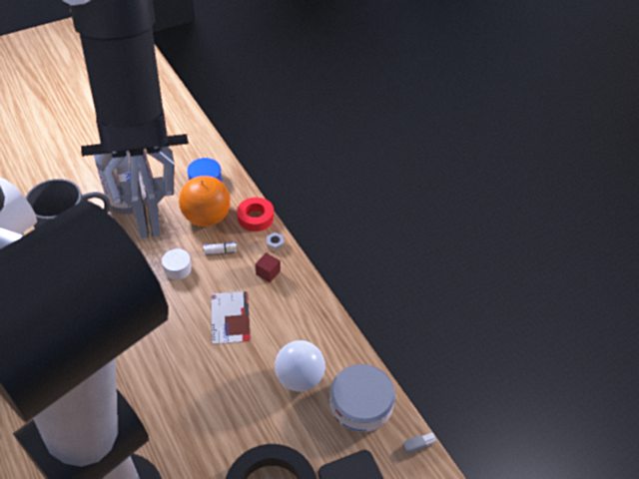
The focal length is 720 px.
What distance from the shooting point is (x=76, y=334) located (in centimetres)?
37.2

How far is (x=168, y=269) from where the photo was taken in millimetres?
1062

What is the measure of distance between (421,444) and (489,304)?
114.5 cm

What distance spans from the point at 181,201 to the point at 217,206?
5.8 cm

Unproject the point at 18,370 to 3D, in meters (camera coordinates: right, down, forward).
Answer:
(-0.150, 0.065, 0.356)

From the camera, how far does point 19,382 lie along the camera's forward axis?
1.174 ft

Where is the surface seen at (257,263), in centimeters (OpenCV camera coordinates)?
(-9.3, 3.6, 106.8)

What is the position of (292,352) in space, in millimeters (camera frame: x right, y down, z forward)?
(-36, 147, 928)

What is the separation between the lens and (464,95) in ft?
8.49

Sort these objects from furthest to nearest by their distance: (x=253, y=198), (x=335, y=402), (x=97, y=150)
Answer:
(x=253, y=198) → (x=335, y=402) → (x=97, y=150)

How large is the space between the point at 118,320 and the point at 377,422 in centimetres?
58.9

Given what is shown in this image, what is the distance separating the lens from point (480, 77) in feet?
8.73

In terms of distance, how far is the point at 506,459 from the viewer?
171.1 centimetres

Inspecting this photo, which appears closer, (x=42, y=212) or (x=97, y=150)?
(x=97, y=150)

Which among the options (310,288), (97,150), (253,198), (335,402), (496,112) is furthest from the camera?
(496,112)

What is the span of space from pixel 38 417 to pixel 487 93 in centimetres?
232.9

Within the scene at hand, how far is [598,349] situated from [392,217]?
27.41 inches

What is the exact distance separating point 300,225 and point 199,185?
3.513 feet

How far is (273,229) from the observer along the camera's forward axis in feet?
3.77

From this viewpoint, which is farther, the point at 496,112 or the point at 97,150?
the point at 496,112

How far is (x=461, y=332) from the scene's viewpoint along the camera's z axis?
193.7cm

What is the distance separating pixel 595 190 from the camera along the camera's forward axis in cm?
230.1
